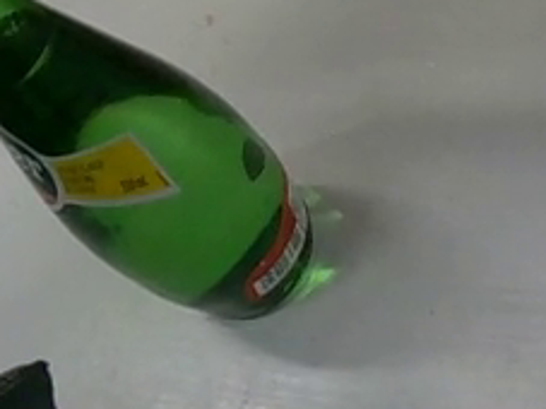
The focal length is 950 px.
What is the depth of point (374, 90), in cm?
38.6
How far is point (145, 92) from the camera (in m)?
0.273
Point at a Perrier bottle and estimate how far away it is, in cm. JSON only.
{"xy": [147, 167], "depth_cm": 27.8}
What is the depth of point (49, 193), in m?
0.280
